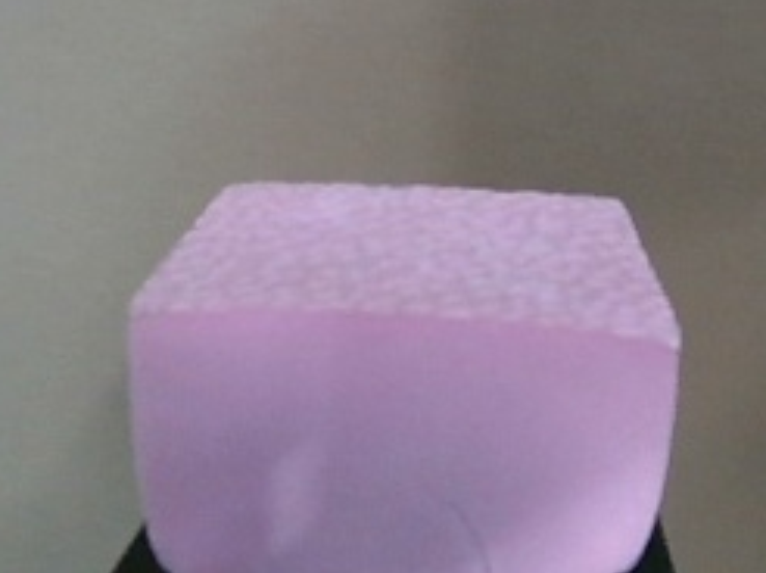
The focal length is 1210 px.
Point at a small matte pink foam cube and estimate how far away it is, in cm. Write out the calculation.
Location: (403, 393)
Edge pixels: (148, 504), (652, 519)
Size in the image = √((652 - 148)² + (519 - 504)²) = 504 px
Physical size ≈ 5.6 cm
Depth = focal length × physical size / size in the image = 1210 × 5.6 / 504 = 13.4 cm
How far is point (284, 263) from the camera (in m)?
0.139
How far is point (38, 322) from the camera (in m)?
0.255
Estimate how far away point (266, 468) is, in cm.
13.1
